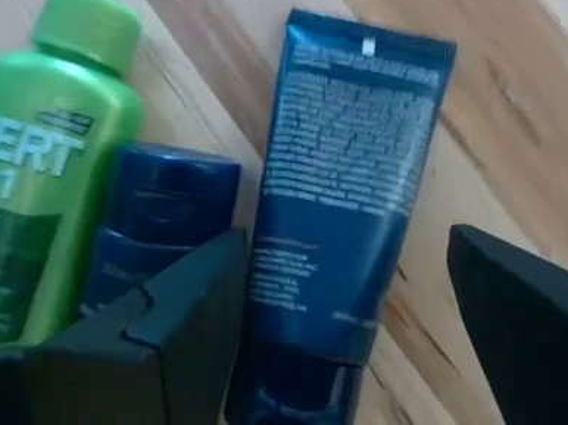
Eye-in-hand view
Input: The green bottle at (22, 183) is not as close as the blue tube at (331, 175) to which side edge of the photo, right or left?
Output: right
Input: Which of the dark blue cap at (162, 213) or the green bottle at (22, 183) would a right-to-left scan of the image pass over second?
Output: the green bottle
Input: Someone meant to say 'the left one' of the blue tube at (331, 175) and the dark blue cap at (162, 213), as the camera sees them, but said 'the right one' by mistake. Which did they intend, the blue tube at (331, 175) or the dark blue cap at (162, 213)?
Output: the dark blue cap
